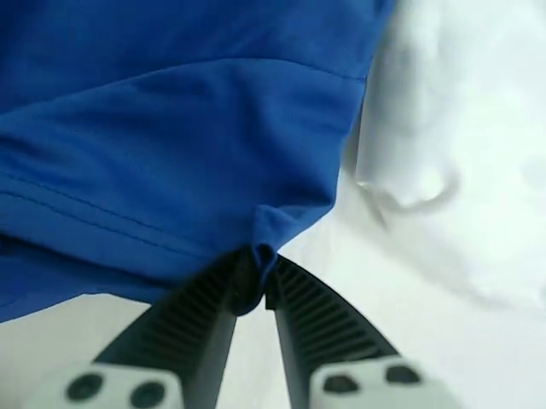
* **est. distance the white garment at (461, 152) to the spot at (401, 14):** 2 in
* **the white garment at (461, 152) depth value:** 6 in
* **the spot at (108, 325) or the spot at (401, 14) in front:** The spot at (401, 14)
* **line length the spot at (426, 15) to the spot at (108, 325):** 7 in
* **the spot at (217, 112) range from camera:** 5 in
